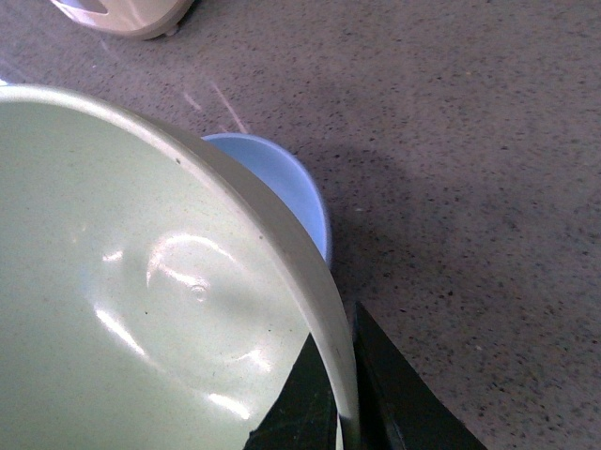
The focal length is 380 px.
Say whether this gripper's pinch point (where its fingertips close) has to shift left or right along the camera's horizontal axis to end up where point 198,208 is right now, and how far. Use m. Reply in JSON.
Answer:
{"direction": "left", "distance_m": 0.041}

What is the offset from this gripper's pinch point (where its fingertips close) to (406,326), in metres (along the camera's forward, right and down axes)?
(0.111, 0.052, 0.033)

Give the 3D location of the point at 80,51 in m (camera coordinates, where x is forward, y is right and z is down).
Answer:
(0.371, -0.221, -0.179)

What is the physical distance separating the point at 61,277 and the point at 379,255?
0.534 feet

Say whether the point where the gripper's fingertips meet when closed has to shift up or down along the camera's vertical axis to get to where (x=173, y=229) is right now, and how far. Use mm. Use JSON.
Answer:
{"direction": "up", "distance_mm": 23}

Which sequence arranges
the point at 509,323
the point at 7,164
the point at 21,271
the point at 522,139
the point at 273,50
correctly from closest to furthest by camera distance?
the point at 7,164 < the point at 21,271 < the point at 509,323 < the point at 522,139 < the point at 273,50

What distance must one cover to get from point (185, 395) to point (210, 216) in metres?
0.07

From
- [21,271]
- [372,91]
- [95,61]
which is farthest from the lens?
[95,61]

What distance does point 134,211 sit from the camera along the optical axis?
0.427 ft

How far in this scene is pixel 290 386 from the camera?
69 mm

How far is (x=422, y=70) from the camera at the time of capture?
251 mm

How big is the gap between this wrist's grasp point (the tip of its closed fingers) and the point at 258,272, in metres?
0.03

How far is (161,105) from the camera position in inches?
12.36

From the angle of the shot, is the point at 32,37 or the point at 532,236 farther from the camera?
the point at 32,37

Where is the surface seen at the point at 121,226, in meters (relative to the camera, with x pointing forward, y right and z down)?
(0.135, -0.065, -0.001)

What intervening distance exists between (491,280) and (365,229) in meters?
0.08

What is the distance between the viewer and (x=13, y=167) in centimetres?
11.2

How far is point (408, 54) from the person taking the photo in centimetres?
25.7

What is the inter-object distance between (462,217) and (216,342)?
156 mm

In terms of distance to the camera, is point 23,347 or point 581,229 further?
point 581,229

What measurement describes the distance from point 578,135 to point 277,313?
0.20 meters

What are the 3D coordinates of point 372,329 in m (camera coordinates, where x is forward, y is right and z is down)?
(0.088, 0.017, 0.024)

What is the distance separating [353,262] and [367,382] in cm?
15.9

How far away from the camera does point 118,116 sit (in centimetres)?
6.4

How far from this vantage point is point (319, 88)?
0.890ft

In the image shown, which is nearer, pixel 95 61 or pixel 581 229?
pixel 581 229

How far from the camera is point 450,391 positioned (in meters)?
0.20
